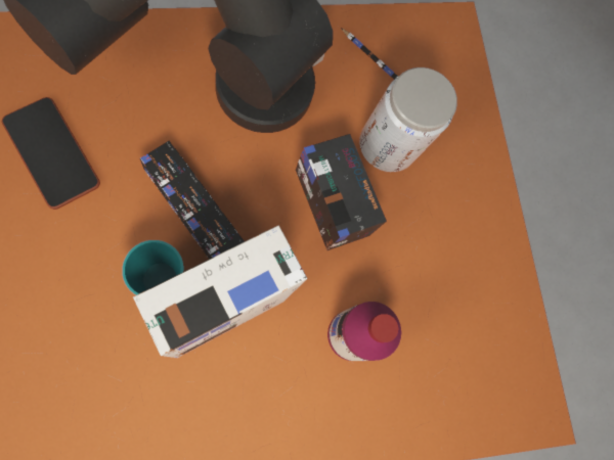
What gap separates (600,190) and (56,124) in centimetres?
173.8

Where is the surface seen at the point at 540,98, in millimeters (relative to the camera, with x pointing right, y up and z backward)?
(814, 459, -1893)

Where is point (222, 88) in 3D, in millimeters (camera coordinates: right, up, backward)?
(-118, 198, -740)

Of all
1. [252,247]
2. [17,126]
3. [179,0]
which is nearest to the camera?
[252,247]

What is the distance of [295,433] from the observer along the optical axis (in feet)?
2.226

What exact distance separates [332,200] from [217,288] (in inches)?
8.90

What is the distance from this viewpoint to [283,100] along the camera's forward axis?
0.750 meters

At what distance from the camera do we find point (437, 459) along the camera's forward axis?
2.295 feet

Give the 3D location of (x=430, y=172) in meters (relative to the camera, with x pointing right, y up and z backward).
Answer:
(0.182, 0.086, -0.798)

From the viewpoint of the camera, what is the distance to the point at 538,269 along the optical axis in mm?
1732

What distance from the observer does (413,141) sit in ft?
2.218

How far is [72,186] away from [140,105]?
5.94 inches

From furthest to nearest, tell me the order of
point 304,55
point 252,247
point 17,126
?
point 17,126, point 304,55, point 252,247

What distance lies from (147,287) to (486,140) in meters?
0.543

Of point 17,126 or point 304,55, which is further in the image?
point 17,126

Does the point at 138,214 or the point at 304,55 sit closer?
the point at 304,55

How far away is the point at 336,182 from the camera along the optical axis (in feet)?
2.231

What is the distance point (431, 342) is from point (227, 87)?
17.74 inches

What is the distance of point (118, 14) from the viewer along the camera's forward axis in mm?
594

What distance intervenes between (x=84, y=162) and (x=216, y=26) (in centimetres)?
28.8

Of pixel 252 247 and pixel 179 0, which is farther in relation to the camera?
pixel 179 0

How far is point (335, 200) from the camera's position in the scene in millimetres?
674

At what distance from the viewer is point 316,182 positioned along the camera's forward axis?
2.238 feet
